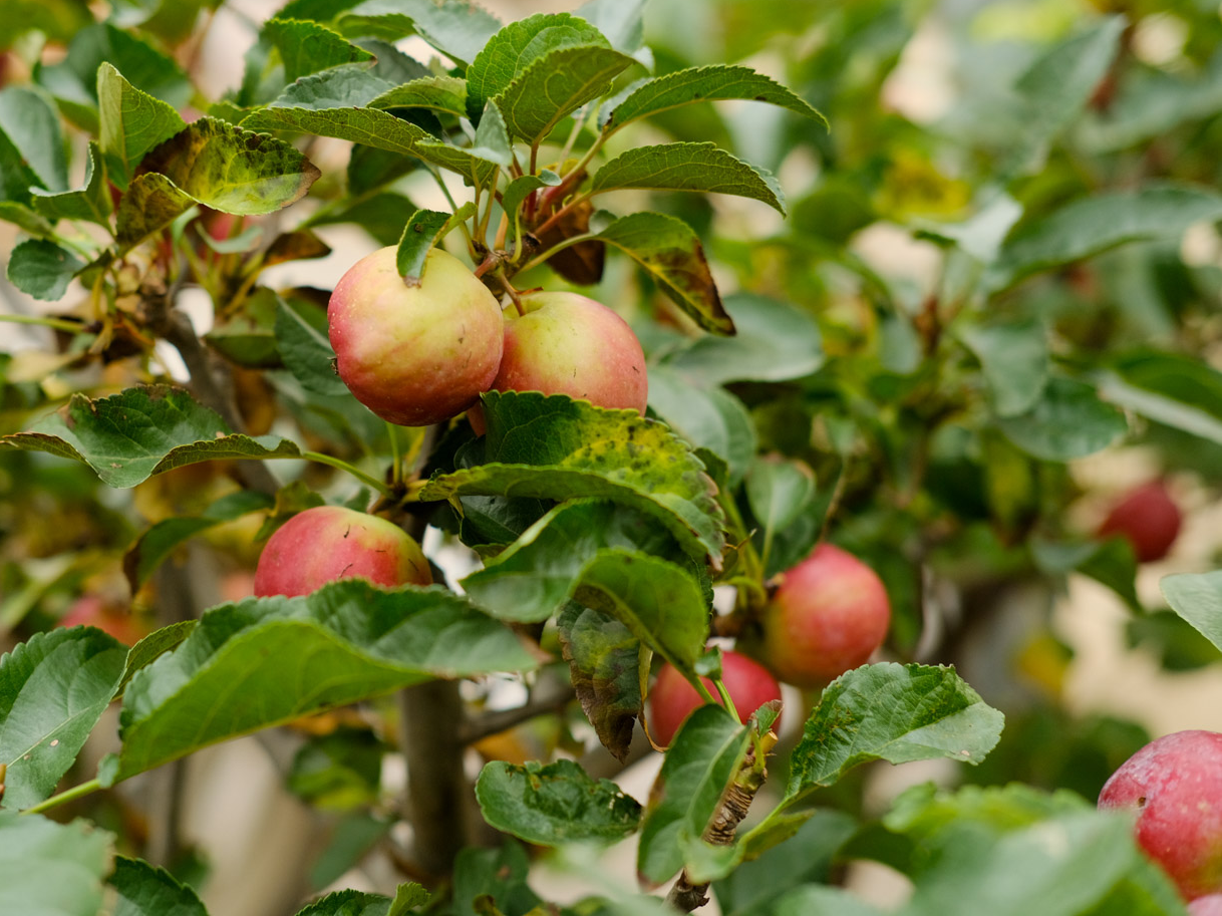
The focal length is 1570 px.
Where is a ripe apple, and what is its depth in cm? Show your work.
Location: (337, 552)
Edges: (261, 555), (421, 549)
Size in the image = √((421 - 261)² + (555 - 549)²) = 160 px
True size ≈ 5.4 cm
Distance = focal length × true size / size in the image = 1570 × 5.4 / 160 = 53.0 cm
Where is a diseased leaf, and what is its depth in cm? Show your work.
Location: (703, 90)
Edges: (607, 102), (809, 102)
Size in the image = 809 - 607 = 202 px
True size ≈ 6.6 cm
Distance = focal length × true size / size in the image = 1570 × 6.6 / 202 = 51.3 cm
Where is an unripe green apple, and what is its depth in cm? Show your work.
Location: (414, 337)
Edges: (334, 289), (490, 384)
Size in the image = √((490 - 334)² + (384 - 289)²) = 183 px
True size ≈ 5.7 cm
Distance = focal length × true size / size in the image = 1570 × 5.7 / 183 = 48.9 cm
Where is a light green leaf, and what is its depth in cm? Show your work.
Location: (301, 662)
Edges: (123, 710), (494, 620)
Size in the image = √((494 - 123)² + (710 - 620)²) = 382 px
True size ≈ 11.2 cm
Distance = focal length × true size / size in the image = 1570 × 11.2 / 382 = 46.0 cm
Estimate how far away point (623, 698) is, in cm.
50.4
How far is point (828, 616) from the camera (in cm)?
62.8
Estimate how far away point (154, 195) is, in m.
0.547
